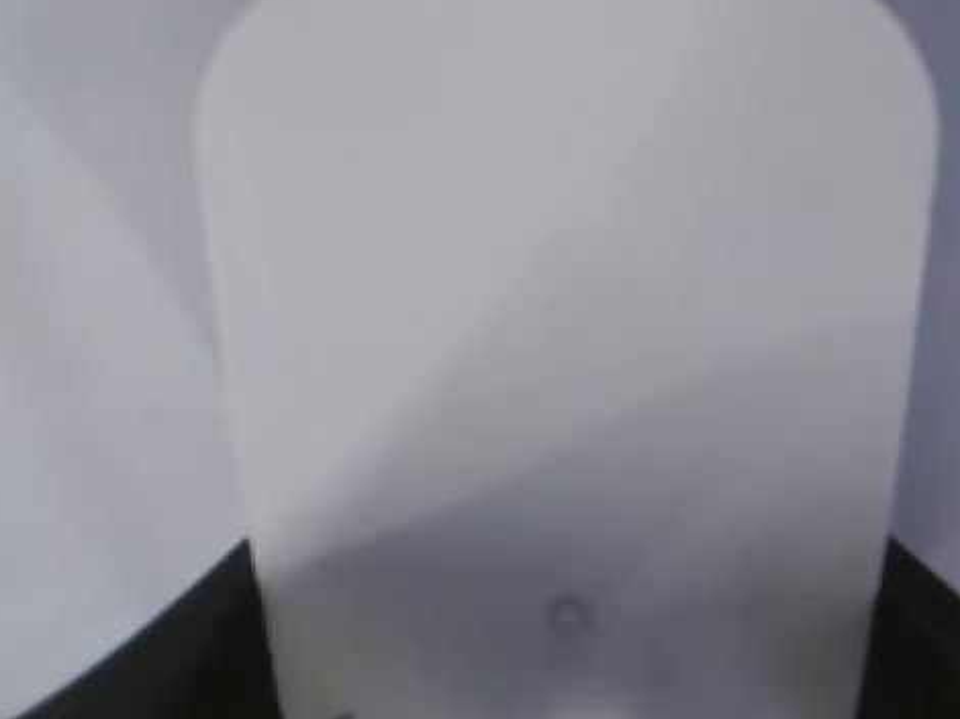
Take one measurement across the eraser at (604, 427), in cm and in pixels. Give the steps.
Real span ≈ 6.1 cm
Opposite edges: (233, 427), (901, 427)
Apparent span = 901 − 233 = 668 px
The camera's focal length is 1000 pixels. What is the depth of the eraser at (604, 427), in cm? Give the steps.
Distance = focal length × real span / apparent span = 1000 × 6.1 / 668 = 9.1 cm
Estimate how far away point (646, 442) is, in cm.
9.2
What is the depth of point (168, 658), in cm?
8.6
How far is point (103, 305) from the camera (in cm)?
12.7
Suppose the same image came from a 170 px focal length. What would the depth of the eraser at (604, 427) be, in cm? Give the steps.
Distance = focal length × real span / apparent span = 170 × 6.1 / 668 = 1.6 cm
